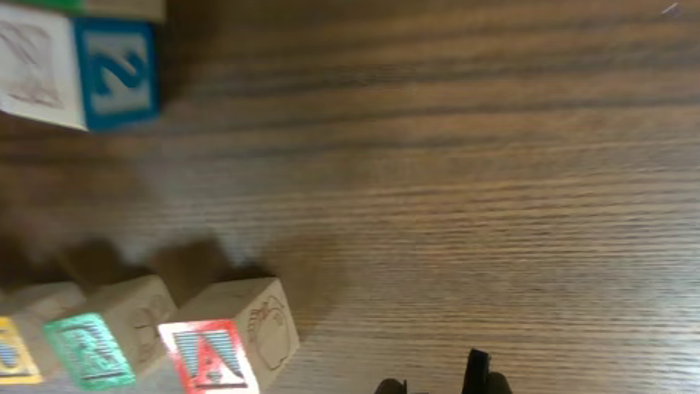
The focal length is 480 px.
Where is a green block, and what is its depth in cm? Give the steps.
Pixel: (83, 342)
Opposite edges: (70, 319), (109, 387)
Size in pixels = √((109 - 70)² + (387 - 319)²) = 78 px
True size ≈ 2.8 cm
Depth = focal length × true size / size in pixels = 480 × 2.8 / 78 = 17.2 cm
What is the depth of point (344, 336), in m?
0.177
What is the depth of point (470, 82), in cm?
13.5
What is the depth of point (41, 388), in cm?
23.1
